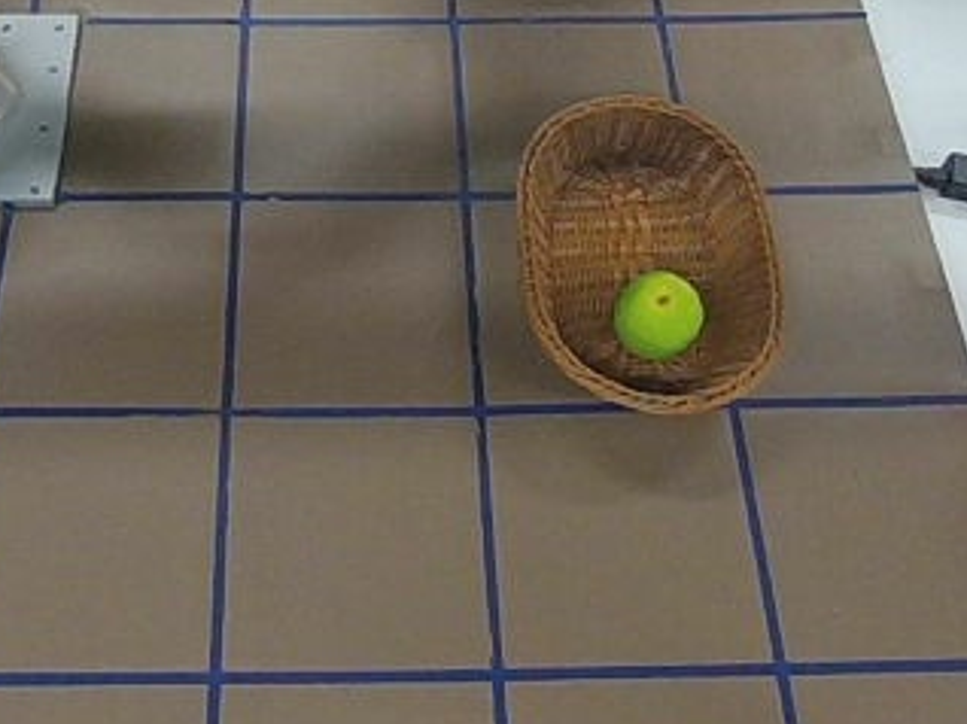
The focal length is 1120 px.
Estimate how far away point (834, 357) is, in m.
1.084
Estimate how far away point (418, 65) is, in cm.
126.5
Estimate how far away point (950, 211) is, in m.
1.257
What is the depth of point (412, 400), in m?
1.068
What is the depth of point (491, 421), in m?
1.057
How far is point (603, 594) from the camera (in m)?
0.978
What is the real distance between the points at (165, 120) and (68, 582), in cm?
50.1
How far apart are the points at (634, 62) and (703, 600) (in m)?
0.593
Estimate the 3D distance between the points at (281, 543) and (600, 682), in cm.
29.6
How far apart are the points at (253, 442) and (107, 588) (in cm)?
18.2
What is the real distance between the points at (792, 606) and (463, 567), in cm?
28.4
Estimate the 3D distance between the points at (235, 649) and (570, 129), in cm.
59.9
